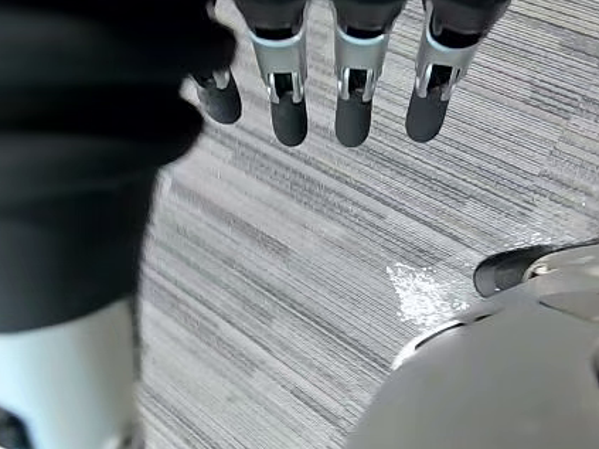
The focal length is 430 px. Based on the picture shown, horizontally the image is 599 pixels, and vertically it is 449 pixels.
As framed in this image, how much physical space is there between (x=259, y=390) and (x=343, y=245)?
0.28 metres

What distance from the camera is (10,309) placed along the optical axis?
0.06 m

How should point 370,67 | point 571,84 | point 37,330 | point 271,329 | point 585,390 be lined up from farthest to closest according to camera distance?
1. point 271,329
2. point 571,84
3. point 370,67
4. point 585,390
5. point 37,330

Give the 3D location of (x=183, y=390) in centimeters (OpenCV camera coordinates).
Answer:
(-20.2, 28.9, 74.8)

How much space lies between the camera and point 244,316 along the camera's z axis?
0.70 meters

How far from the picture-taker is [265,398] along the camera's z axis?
67.9 cm

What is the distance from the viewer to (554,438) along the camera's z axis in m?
0.09

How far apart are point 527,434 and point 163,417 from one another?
0.79 metres

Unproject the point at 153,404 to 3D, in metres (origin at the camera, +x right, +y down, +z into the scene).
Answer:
(-0.261, 0.324, 0.775)

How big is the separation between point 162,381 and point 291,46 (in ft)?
2.47

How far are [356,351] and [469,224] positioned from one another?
0.24m

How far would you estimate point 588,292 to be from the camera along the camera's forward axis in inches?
6.66

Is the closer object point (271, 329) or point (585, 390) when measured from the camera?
point (585, 390)

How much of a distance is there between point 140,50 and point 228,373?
71.5cm

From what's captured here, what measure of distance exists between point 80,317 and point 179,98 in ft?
0.12

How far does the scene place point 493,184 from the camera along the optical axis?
53.2cm

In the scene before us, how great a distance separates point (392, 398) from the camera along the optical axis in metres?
0.14

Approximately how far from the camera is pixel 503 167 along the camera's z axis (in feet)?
1.74

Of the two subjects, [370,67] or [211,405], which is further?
[211,405]

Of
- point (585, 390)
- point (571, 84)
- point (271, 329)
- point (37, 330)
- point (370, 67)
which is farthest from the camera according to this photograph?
point (271, 329)

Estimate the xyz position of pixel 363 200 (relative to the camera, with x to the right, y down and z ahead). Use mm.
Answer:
(92, -34, 613)

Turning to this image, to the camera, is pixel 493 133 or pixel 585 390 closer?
pixel 585 390

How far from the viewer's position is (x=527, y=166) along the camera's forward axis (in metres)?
0.52
